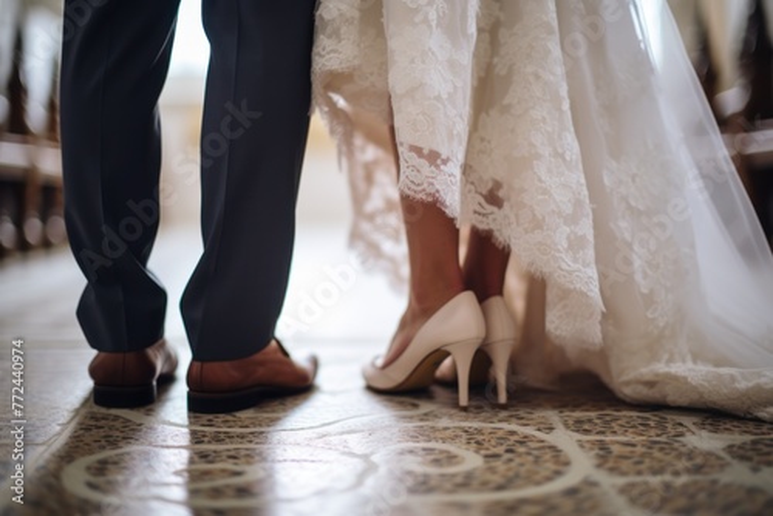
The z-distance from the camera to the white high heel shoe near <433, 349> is 132cm.
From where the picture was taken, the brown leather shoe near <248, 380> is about 132cm away.
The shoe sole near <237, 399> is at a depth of 130cm.
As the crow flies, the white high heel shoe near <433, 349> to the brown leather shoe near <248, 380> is 31cm.
